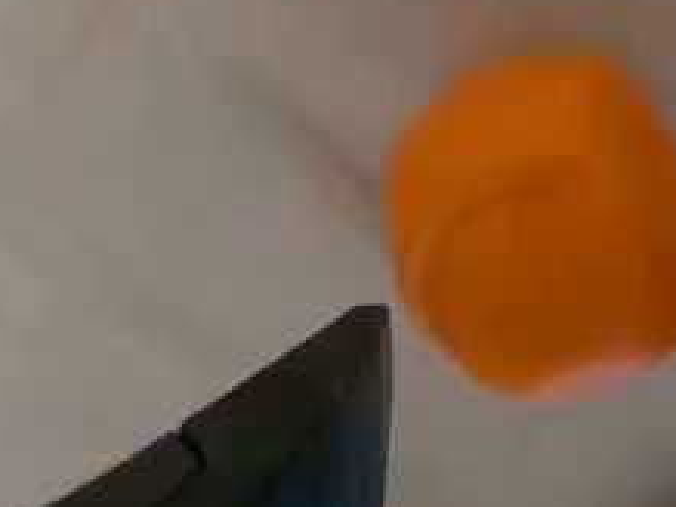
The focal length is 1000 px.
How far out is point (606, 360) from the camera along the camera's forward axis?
108 millimetres

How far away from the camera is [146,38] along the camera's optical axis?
13.7cm

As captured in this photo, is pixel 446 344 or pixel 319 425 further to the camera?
pixel 446 344

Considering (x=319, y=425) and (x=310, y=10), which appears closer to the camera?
(x=319, y=425)

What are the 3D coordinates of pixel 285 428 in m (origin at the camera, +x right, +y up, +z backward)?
(-0.004, -0.013, -0.077)

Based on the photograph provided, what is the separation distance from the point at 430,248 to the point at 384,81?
36mm

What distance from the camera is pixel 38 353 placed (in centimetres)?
16.8

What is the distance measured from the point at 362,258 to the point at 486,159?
48 mm

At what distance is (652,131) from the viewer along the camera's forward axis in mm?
118

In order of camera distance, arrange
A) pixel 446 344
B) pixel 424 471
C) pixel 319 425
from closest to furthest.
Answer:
pixel 319 425 → pixel 446 344 → pixel 424 471

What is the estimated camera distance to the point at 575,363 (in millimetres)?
109

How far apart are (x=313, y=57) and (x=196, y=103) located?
1.8 cm

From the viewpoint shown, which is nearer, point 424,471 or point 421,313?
point 421,313

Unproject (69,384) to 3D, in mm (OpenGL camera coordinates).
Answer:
(-42, -21, -171)

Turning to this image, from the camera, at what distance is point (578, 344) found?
0.107 metres

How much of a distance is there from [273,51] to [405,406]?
6.3 cm

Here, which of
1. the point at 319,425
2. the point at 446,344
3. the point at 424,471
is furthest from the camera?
the point at 424,471

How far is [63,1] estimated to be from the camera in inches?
5.35

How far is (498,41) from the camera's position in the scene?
0.130m

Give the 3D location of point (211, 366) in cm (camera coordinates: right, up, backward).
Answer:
(-1.9, -1.8, -16.5)

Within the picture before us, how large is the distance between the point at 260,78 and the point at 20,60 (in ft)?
0.107

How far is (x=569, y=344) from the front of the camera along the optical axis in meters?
0.107
